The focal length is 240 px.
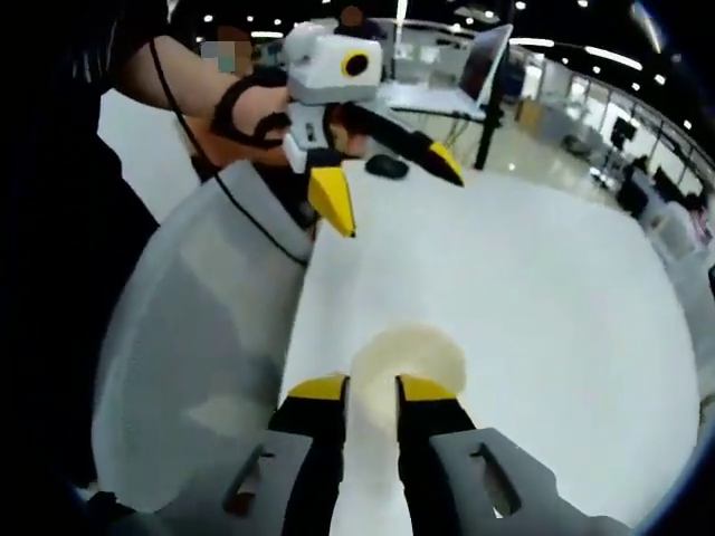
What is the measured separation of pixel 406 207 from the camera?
0.410 meters

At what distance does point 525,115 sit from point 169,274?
16.763 ft

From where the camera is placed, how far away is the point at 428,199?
1.408 feet

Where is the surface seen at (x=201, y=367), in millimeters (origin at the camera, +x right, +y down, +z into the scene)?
(-164, 94, 174)

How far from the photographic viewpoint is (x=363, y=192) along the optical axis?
17.31 inches

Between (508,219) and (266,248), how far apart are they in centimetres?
43.0

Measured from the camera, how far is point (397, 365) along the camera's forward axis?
0.154 meters

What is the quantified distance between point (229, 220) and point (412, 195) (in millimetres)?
329

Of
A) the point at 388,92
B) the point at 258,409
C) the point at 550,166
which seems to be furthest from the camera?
the point at 550,166

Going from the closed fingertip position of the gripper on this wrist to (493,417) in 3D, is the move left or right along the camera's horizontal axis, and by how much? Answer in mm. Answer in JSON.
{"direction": "right", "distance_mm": 123}

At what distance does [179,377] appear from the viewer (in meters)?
0.146

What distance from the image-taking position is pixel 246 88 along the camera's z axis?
0.175 m

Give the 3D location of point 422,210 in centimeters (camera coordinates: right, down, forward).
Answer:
(9.4, -10.9, 40.5)

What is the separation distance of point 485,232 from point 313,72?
0.356 m

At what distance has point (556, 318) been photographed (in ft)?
0.875

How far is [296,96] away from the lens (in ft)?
0.526

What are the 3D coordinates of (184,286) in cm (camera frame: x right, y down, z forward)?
(-17.4, 1.4, 17.2)

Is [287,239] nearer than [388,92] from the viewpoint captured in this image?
Yes

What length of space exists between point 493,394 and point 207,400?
303 mm

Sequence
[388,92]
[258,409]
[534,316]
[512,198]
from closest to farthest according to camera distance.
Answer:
[258,409]
[534,316]
[512,198]
[388,92]

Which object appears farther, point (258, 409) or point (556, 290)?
point (556, 290)

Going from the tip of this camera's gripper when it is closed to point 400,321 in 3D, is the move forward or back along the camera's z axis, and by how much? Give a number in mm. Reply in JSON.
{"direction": "forward", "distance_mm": 147}

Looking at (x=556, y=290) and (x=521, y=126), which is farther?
(x=521, y=126)

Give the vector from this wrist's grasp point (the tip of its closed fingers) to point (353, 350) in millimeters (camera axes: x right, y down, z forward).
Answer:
(-30, 32, 124)

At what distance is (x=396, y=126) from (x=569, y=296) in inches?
14.51

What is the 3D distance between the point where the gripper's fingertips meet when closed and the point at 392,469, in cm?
14.3

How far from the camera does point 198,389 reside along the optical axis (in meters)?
0.162
